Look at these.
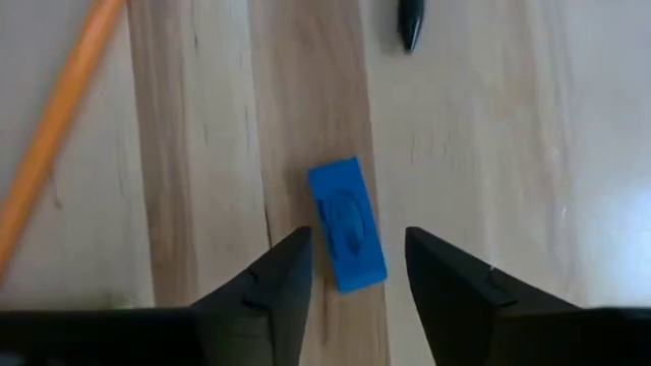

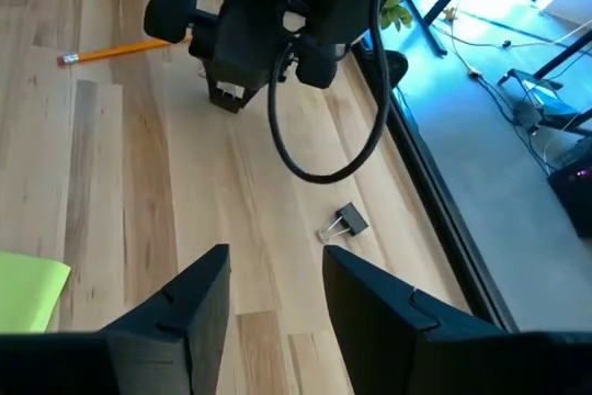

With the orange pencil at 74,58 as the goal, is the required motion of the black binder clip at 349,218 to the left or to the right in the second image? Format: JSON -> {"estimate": "left"}
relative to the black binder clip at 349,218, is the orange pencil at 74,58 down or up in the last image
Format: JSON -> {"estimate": "up"}
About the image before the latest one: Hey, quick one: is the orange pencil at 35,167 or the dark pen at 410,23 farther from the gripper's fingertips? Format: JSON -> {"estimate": "orange pencil"}
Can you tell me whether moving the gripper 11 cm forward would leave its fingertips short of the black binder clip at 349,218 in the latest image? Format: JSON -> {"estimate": true}
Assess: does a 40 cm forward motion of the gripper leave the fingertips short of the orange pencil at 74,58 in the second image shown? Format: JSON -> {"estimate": false}
